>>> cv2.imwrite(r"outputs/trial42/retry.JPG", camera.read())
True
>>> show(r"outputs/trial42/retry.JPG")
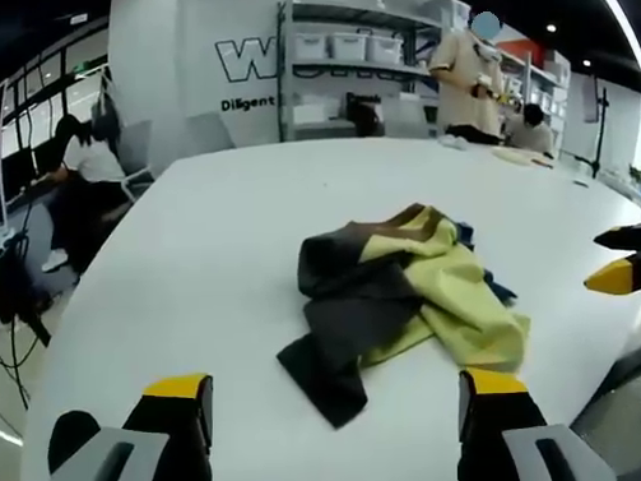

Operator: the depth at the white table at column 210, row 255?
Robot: about 0.363 m
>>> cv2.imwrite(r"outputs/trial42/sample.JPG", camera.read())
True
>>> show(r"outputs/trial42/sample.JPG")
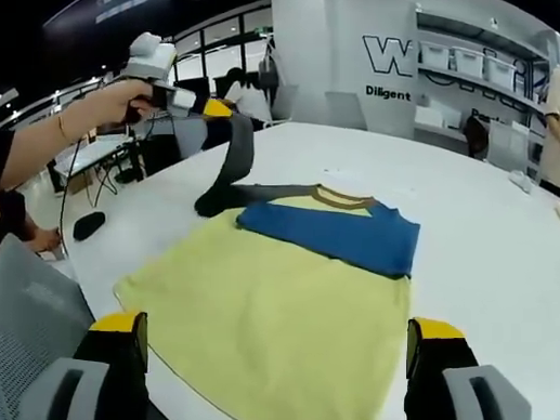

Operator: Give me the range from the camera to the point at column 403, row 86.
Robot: about 1.986 m
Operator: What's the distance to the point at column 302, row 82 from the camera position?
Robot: about 2.253 m
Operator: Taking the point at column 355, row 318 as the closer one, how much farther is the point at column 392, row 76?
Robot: about 1.764 m
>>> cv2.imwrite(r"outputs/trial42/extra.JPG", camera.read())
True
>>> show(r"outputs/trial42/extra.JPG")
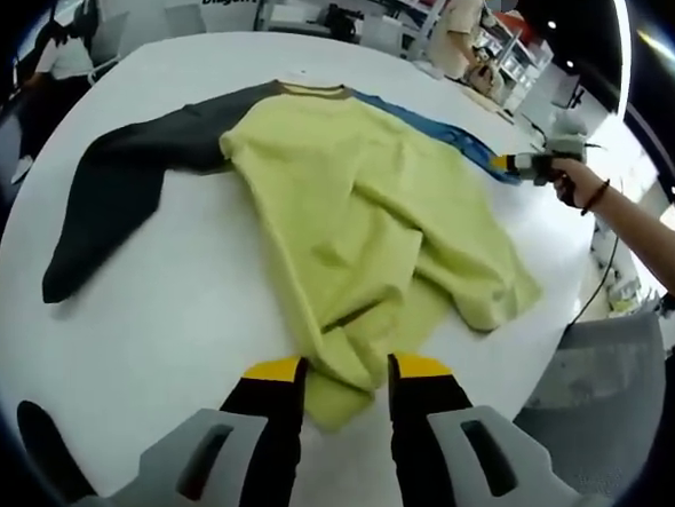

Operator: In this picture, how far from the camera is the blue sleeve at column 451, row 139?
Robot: about 0.368 m
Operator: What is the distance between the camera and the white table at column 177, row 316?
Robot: about 0.117 m
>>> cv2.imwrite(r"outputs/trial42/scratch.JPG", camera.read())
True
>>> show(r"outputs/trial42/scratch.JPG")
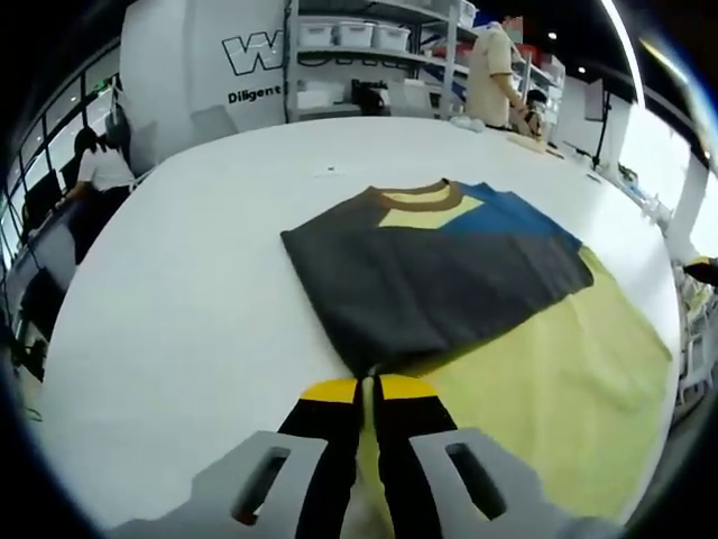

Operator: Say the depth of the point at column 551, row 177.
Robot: about 0.464 m
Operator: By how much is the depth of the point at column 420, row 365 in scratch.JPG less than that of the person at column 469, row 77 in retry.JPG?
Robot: 0.989 m
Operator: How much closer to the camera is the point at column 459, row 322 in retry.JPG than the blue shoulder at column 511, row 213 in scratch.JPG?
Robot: 0.042 m
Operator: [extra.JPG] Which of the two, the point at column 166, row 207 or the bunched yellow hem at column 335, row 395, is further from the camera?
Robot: the point at column 166, row 207
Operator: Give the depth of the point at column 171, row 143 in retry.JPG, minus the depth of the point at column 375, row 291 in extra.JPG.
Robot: 1.466 m
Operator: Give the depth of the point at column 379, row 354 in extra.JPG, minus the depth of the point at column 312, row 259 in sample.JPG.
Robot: -0.176 m
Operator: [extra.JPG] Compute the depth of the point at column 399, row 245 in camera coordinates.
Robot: about 0.180 m
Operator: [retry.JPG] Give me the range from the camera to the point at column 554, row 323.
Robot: about 0.220 m
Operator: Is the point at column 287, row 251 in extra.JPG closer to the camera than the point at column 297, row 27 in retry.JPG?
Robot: yep
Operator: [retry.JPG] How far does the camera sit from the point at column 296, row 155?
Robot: about 0.864 m
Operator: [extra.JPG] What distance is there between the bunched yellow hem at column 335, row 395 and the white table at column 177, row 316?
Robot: about 0.102 m
